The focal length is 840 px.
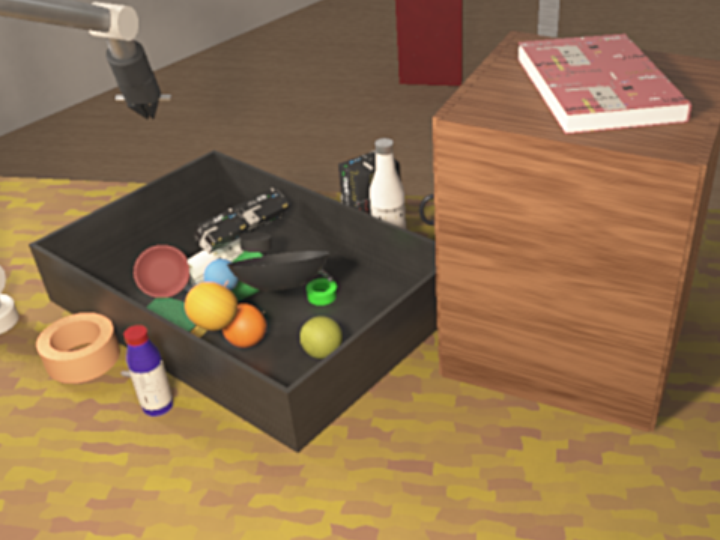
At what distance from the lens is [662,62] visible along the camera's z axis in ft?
3.80

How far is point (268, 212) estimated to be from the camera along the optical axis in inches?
60.38

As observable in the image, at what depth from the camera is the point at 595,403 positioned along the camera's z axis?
47.30 inches

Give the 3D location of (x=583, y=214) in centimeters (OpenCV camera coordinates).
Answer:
(27.9, -7.0, 103.1)

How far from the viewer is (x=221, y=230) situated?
1.47 meters

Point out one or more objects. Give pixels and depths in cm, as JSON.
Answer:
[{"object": "bowl", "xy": [161, 271], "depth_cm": 150.3}, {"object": "book", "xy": [602, 83], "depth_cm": 105.6}]

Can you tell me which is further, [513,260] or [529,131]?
[513,260]

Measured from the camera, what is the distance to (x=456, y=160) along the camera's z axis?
1074mm

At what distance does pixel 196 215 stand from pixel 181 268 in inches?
9.85

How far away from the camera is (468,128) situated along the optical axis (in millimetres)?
1039

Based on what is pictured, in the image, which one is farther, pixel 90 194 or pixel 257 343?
pixel 90 194

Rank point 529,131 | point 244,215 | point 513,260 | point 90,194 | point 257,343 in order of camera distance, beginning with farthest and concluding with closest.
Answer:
point 90,194
point 244,215
point 257,343
point 513,260
point 529,131

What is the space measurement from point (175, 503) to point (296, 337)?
0.35 metres

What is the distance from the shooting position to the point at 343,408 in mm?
1267

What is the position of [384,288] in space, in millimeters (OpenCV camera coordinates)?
(43, 32, 1506)

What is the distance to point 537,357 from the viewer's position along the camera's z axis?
1.20m

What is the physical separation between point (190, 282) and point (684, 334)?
2.788 feet

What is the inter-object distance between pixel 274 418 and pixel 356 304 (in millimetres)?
325
